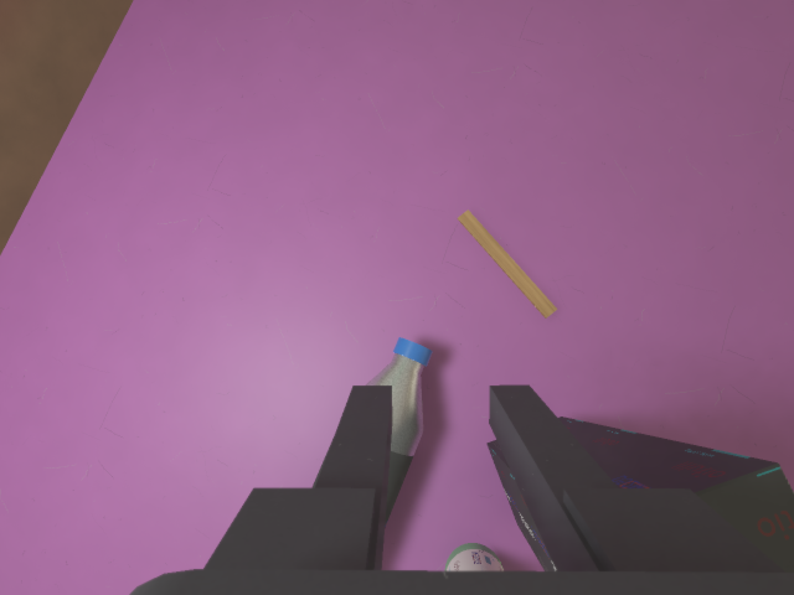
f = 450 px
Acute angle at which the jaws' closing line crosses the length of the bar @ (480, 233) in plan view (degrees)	52°
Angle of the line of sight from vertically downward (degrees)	13°
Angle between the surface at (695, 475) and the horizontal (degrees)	90°
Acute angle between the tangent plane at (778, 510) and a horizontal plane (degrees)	0°
